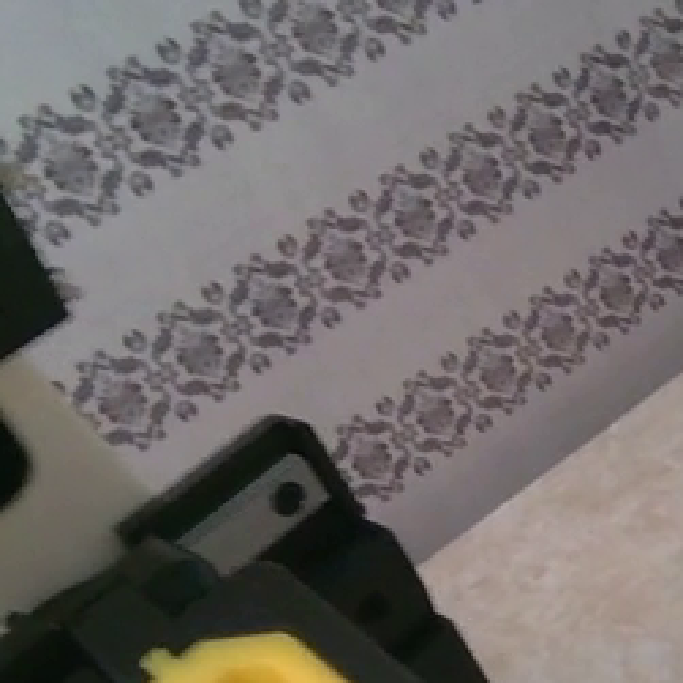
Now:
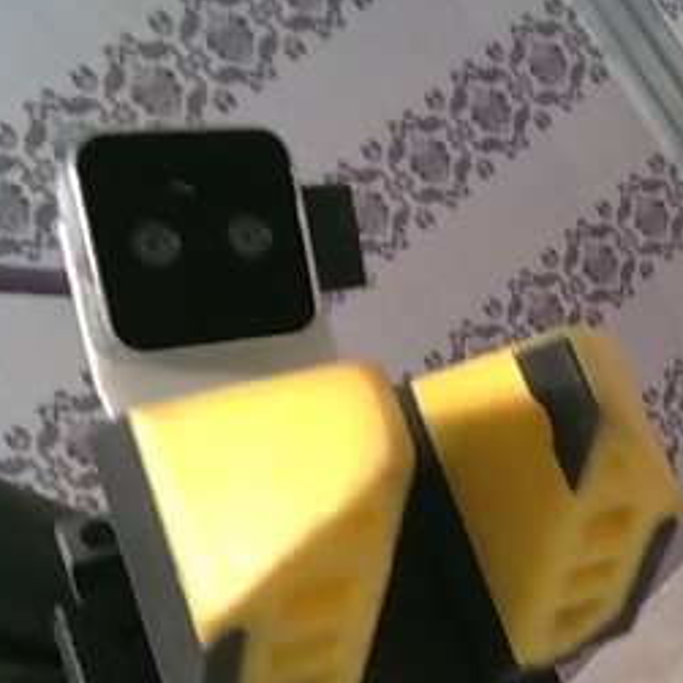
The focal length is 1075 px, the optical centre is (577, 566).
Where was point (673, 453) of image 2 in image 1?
[641, 303]
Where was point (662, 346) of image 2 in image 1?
[652, 192]
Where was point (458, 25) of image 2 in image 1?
out of view
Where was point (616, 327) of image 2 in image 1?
[611, 164]
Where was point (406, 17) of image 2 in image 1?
out of view
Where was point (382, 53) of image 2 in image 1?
out of view
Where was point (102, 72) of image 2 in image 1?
out of view
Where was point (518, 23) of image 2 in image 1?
out of view
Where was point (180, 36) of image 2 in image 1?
out of view
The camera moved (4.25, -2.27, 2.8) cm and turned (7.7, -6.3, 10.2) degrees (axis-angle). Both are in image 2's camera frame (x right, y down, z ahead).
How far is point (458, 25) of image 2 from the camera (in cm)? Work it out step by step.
Match in image 1: out of view, so can't triangulate
Estimated depth ≈ 74.4 cm
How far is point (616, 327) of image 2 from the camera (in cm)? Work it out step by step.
Match in image 1: (611, 164)
Lens distortion: small
With the camera's turn undone = (611, 164) rotated by (-7.7, 6.3, -10.2) degrees = (669, 309)
Parallax in x = 669 - 616 = 53 px
Pixels from centre = 669 - 577 = 92 px
Depth = (focal length × move right - pixels from centre × move ahead) / parallax = (1075 × 4.25 - 92 × 2.8) / 53 = (4568.75 - 257.6) / 53 = 4311.15 / 53 = 81.3 cm
